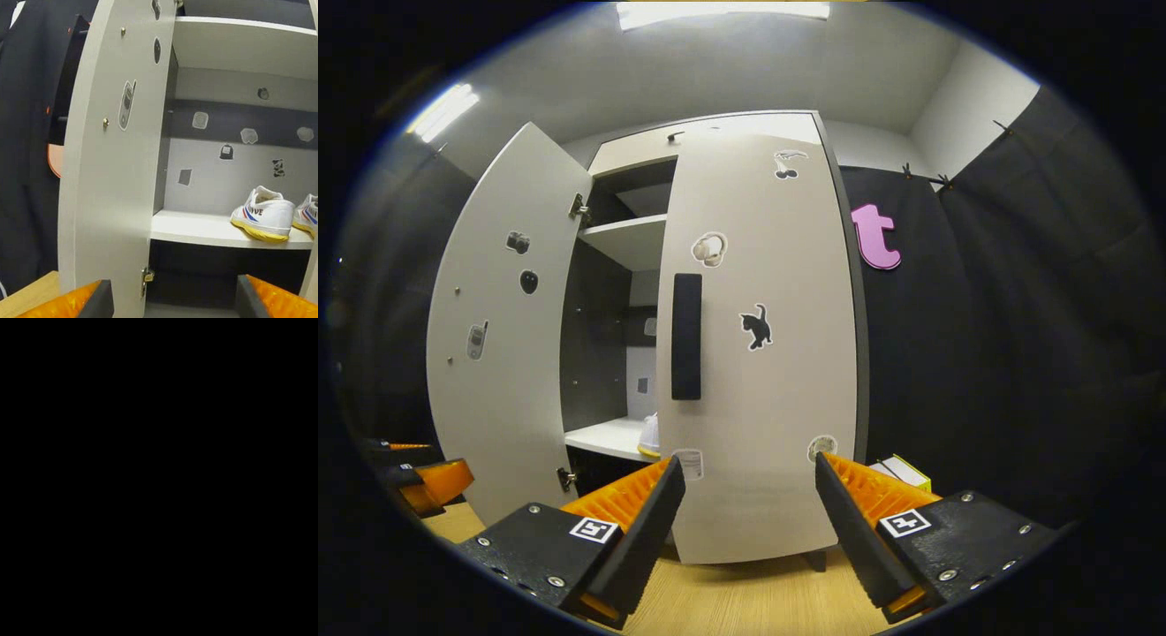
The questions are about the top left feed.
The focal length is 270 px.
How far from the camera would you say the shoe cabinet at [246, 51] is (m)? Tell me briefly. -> The camera sees the shoe cabinet at [246, 51] at a depth of 0.573 metres.
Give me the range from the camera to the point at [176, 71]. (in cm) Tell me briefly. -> Measured from the camera, the point at [176, 71] is 70.9 centimetres away.
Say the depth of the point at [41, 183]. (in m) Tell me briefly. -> The camera is separated from the point at [41, 183] by 0.969 metres.
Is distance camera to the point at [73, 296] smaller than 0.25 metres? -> yes
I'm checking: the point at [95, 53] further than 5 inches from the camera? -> yes
